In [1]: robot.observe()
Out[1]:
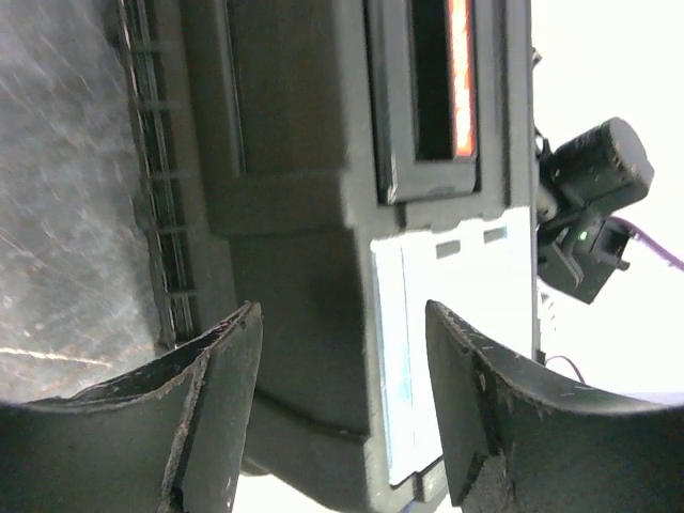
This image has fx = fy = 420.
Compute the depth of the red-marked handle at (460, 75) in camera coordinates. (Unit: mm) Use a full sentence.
From where the picture was taken, the red-marked handle at (460, 75) is about 186 mm away.
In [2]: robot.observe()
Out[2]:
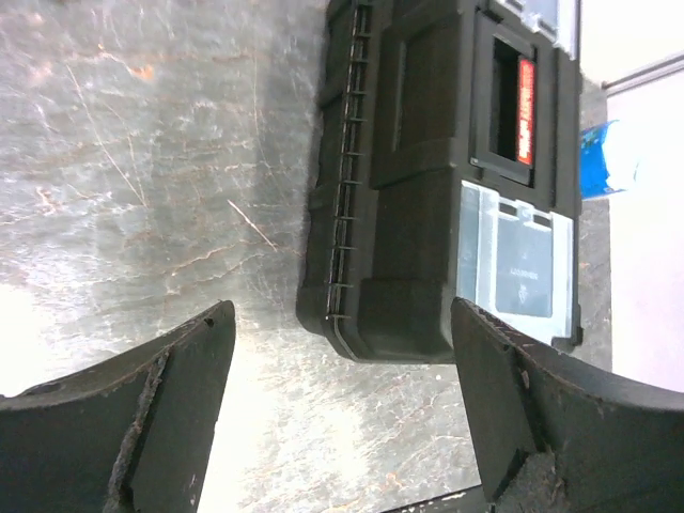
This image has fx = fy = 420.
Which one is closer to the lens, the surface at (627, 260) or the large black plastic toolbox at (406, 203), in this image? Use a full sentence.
Checking the surface at (627, 260) against the large black plastic toolbox at (406, 203), the one with less depth is the large black plastic toolbox at (406, 203).
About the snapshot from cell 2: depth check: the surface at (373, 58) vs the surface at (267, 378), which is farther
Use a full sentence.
Of the pair the surface at (373, 58) and the surface at (267, 378), the one farther out is the surface at (267, 378).
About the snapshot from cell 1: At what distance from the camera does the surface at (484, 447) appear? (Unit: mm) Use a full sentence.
The photo places the surface at (484, 447) at a depth of 85 mm.
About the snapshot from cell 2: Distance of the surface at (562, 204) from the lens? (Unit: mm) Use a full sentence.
In camera coordinates, the surface at (562, 204) has a depth of 356 mm.
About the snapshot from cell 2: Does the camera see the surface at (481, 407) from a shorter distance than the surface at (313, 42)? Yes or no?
Yes.
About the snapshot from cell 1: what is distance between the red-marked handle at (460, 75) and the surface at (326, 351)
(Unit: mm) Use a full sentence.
The distance from the red-marked handle at (460, 75) to the surface at (326, 351) is 134 mm.
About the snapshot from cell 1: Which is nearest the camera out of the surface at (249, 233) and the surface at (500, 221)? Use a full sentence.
Of the surface at (249, 233) and the surface at (500, 221), the lower depth value goes to the surface at (249, 233).
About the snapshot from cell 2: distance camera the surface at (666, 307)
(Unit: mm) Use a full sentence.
The photo places the surface at (666, 307) at a depth of 765 mm.
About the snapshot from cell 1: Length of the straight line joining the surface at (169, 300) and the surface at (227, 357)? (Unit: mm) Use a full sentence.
The distance from the surface at (169, 300) to the surface at (227, 357) is 108 mm.
